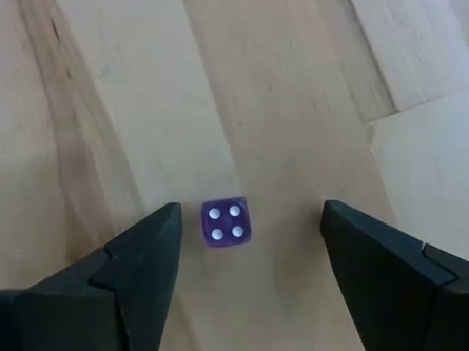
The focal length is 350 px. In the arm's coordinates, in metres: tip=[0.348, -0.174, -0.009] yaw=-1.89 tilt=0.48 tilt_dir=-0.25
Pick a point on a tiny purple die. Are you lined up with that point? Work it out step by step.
Tiny purple die: at (227, 222)
Where the gripper would land: (261, 221)
Error right in the image ~ -0.010 m
Error up in the image ~ 0.000 m
Image right, in the arm's axes = (cos(yaw), sin(yaw)) = (cos(-1.89), sin(-1.89)) = (-0.314, -0.949)
Image up, in the arm's axes = (-sin(yaw), cos(yaw)) = (0.949, -0.314)
Move = error right * image right + error up * image up = -0.010 * (-0.314, -0.949) + 0.000 * (0.949, -0.314) = (0.003, 0.009) m
Goal = tip + move = (0.348, -0.174) + (0.003, 0.009) = (0.351, -0.165) m
Distance to move = sqrt(0.003**2 + 0.009**2) = 0.009 m
Lined up (within 0.02 m)? 0.009 < 0.02, so yes
